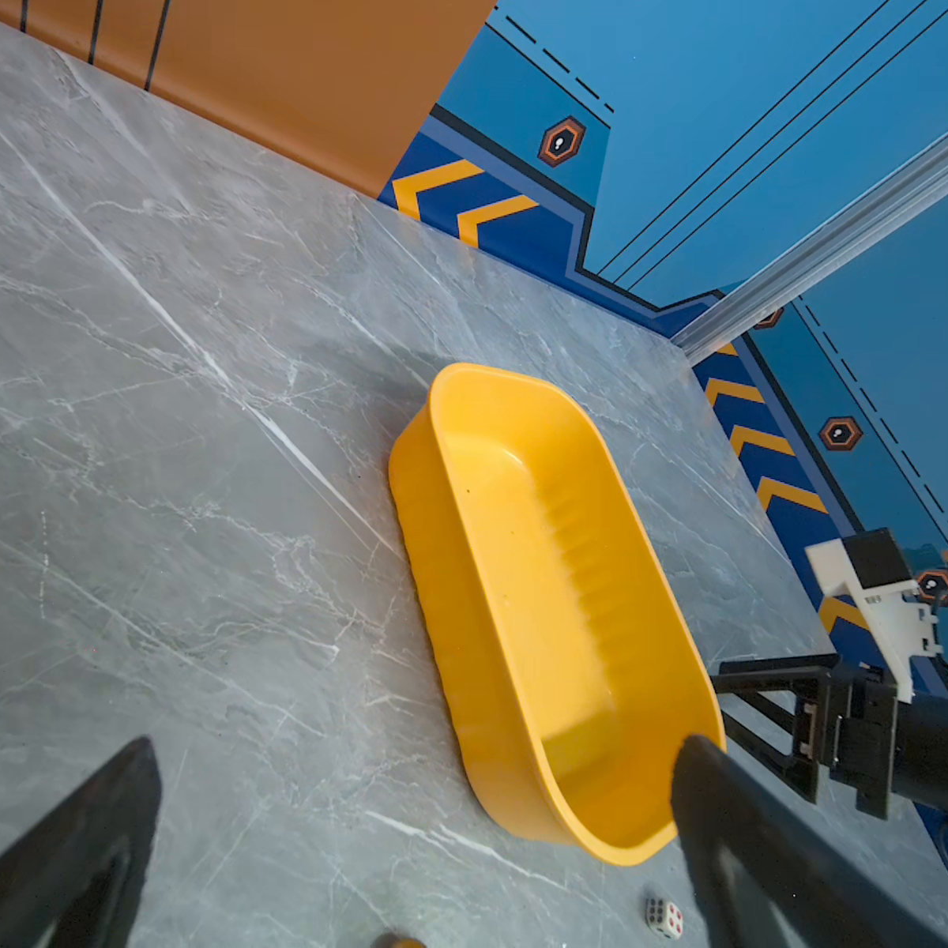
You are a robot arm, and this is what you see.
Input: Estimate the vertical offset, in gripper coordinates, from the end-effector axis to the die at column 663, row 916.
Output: 25.0 cm down
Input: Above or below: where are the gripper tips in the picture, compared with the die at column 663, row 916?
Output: Above
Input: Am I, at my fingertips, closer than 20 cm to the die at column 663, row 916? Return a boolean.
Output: False
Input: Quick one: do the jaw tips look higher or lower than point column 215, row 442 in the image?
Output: Lower
